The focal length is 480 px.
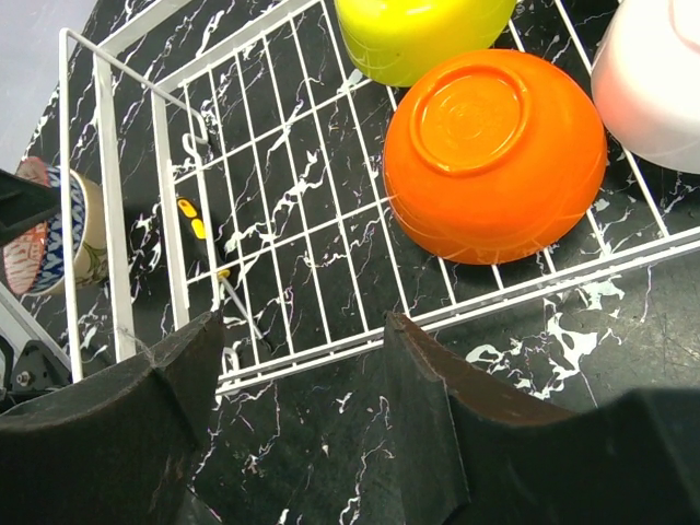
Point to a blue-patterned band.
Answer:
(71,219)

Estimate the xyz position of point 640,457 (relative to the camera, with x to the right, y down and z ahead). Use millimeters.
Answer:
(22, 15, 36)

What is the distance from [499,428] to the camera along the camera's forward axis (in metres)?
0.054

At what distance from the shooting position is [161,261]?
42.2cm

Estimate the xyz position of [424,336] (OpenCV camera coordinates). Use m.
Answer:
(0.018, 0.018, 0.119)

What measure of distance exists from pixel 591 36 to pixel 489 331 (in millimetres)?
196

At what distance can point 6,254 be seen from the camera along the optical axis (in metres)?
0.368

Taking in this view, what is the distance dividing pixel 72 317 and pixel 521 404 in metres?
0.249

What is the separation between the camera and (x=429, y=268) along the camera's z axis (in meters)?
0.320

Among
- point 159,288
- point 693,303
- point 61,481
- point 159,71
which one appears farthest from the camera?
point 159,71

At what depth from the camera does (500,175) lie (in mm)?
217

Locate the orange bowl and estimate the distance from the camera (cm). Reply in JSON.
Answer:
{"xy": [494, 153], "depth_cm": 21.4}

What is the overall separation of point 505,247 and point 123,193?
1.247 feet

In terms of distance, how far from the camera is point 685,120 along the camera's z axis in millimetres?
205

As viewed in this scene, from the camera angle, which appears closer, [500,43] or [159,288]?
[500,43]

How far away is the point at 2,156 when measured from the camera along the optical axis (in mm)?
556

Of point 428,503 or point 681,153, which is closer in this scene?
point 428,503

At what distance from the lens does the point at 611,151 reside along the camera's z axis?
0.288 m

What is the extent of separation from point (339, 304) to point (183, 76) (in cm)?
22.9
